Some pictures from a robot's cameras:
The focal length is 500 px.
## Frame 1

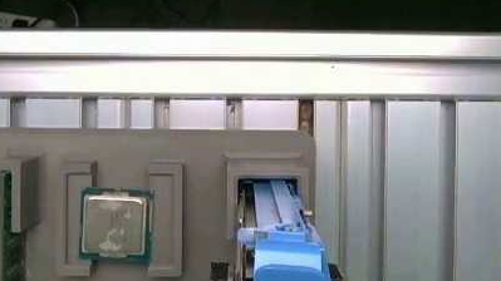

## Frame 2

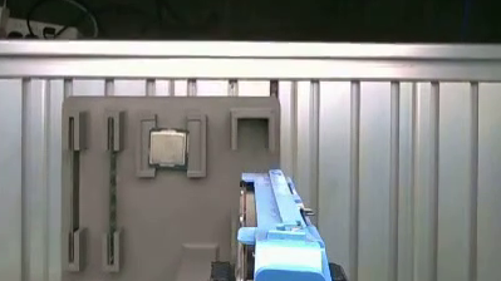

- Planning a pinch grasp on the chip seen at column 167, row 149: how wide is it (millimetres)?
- 34 millimetres.
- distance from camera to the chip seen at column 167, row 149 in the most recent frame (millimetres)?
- 459 millimetres.
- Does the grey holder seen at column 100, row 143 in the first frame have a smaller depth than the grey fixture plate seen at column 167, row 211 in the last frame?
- Yes.
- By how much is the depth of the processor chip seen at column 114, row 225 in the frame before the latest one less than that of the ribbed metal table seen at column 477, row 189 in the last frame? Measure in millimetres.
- 235 millimetres.
